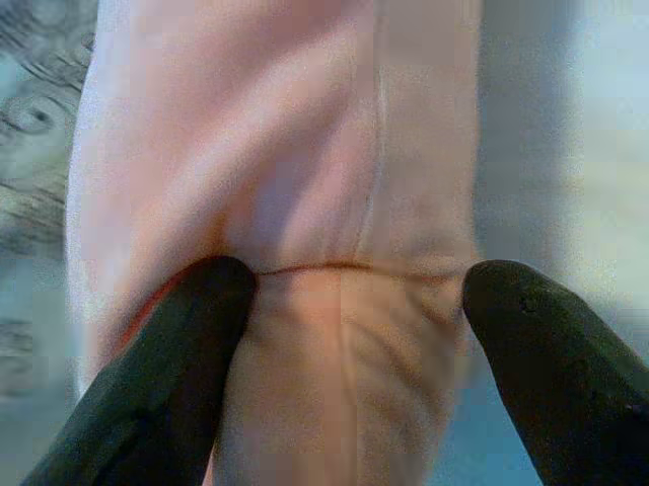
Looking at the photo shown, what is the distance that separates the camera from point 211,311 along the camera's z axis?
79mm

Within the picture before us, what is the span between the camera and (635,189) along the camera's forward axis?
5.57 inches

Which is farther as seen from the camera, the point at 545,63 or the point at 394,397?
the point at 545,63

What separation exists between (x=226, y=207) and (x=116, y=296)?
28 millimetres

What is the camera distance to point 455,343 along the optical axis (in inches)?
3.97

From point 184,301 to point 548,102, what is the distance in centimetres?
16.5

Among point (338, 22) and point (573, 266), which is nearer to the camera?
point (338, 22)

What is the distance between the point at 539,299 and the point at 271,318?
5.4cm

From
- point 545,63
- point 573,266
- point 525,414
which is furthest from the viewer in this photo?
point 545,63

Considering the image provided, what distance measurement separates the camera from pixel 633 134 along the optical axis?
0.15m

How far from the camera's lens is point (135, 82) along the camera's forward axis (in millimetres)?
87

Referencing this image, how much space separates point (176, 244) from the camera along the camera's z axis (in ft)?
0.28

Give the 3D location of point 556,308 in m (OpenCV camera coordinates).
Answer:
(0.041, 0.012, 0.073)

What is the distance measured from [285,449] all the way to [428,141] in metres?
0.07

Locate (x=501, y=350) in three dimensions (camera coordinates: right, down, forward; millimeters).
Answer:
(37, 23, 87)

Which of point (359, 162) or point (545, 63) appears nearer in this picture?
point (359, 162)

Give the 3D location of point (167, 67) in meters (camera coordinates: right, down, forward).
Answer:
(-0.032, -0.035, 0.084)

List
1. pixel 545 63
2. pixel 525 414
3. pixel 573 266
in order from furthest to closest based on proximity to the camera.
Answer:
pixel 545 63
pixel 573 266
pixel 525 414

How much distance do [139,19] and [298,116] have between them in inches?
1.68

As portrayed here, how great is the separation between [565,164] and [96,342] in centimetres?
16.5

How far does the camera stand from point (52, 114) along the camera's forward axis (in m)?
0.24

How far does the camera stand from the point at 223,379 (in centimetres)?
8.2

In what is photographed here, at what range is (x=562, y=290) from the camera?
0.08 meters
